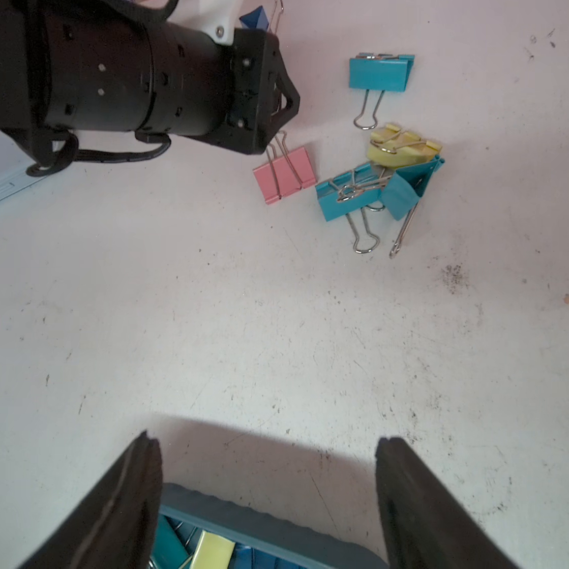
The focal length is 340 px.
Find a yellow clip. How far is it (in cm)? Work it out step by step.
Pixel: (397, 148)
Opposite edges: (370, 138), (428, 160)
Apparent size = √((428 − 370)² + (160 − 138)²) = 62 px
Actual size ≈ 5.0 cm
Distance from the camera = focal length × actual size / apparent size = 340 × 5.0 / 62 = 27.4 cm
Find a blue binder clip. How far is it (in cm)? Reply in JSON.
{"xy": [377, 71], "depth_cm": 30.2}
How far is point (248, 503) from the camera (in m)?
0.267
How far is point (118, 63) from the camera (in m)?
0.160
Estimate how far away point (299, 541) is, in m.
0.214
